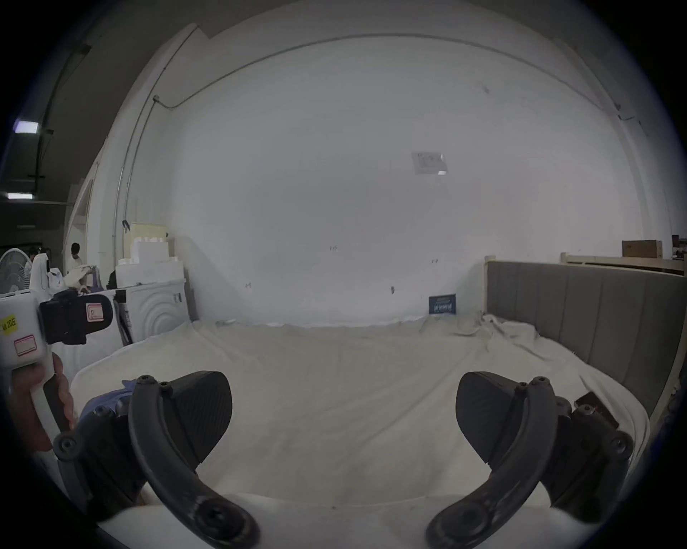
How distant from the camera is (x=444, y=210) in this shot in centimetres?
109.8

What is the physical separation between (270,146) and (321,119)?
0.42 metres

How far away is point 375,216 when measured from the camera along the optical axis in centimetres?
116.9

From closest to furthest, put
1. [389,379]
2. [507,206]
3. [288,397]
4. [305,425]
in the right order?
[305,425] → [288,397] → [389,379] → [507,206]

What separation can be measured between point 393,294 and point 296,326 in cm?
59.2

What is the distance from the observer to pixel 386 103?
3.581ft

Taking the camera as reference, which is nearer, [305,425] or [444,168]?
[305,425]

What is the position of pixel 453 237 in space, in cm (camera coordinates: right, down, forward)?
(66.2, -22.6, 110.1)

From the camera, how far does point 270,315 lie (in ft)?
4.33

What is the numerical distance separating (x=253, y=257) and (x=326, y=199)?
629 millimetres

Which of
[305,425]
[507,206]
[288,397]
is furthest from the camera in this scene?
[507,206]

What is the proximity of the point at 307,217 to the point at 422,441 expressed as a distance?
1.23 m

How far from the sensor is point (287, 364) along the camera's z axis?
67.1cm

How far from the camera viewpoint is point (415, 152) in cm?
109.7

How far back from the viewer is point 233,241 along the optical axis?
1334 mm

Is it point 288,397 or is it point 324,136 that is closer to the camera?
point 288,397

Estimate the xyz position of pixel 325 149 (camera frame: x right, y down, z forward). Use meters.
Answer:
(-0.122, -0.832, 1.184)

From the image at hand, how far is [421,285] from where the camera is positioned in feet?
3.79

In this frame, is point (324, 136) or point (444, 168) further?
point (324, 136)

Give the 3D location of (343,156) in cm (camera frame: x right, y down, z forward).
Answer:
(0.1, -75.8, 116.9)

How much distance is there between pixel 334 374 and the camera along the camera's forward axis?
600 millimetres

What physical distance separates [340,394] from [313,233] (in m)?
0.96

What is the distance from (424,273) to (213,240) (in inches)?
60.10
